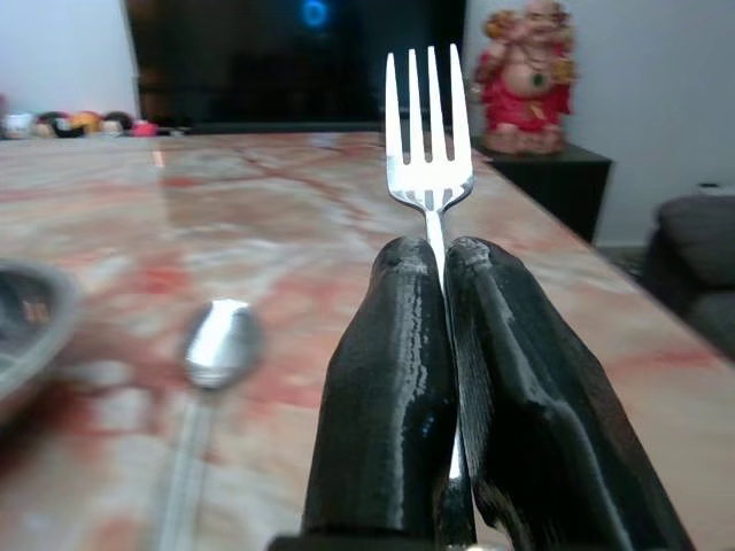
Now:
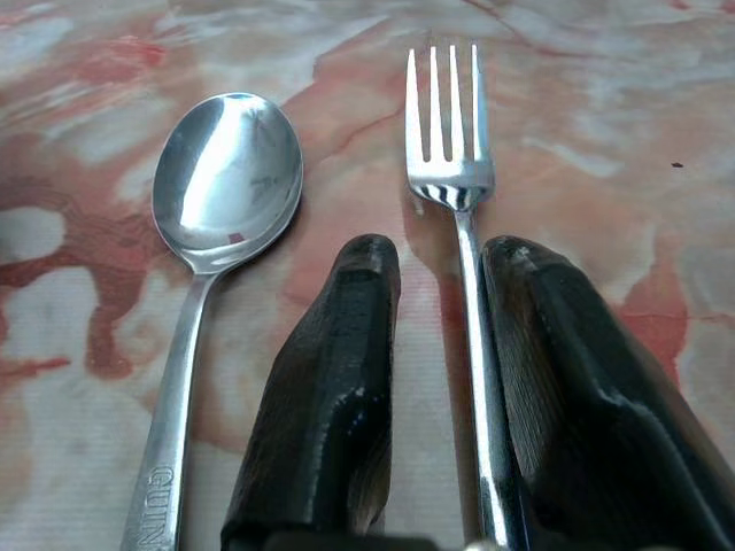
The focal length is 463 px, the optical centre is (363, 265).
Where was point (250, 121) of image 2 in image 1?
[232, 314]
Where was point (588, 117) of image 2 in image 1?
hidden
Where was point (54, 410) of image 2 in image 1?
[122, 448]
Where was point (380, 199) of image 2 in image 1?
[298, 353]
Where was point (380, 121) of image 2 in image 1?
[306, 313]
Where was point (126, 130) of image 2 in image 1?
[161, 319]
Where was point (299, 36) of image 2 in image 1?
[267, 265]
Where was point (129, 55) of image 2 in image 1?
[163, 277]
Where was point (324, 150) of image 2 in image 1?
[272, 329]
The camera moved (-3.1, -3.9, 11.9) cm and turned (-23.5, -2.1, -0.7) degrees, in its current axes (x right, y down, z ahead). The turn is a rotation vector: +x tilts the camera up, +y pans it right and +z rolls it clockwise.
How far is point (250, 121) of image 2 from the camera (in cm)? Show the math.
Same point in image 1: (232, 314)
Lens distortion: small
With the camera's turn undone = (232, 314) rotated by (23.5, 2.1, 0.7) degrees = (246, 118)
Shift in x = 246 - 250 = -4 px, too small to triangulate
Depth by eye: about 13.1 cm
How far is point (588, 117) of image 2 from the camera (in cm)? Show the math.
Same point in image 1: hidden, so can't triangulate
Depth by eye: about 16.5 cm
